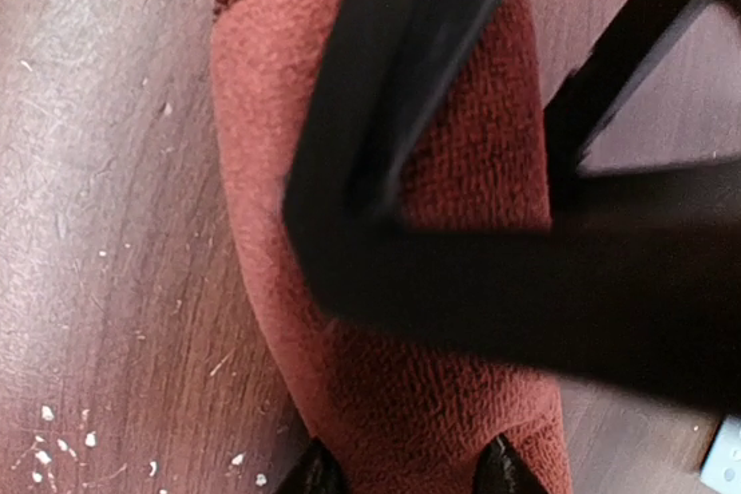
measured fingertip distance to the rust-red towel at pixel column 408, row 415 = 3.1 cm.
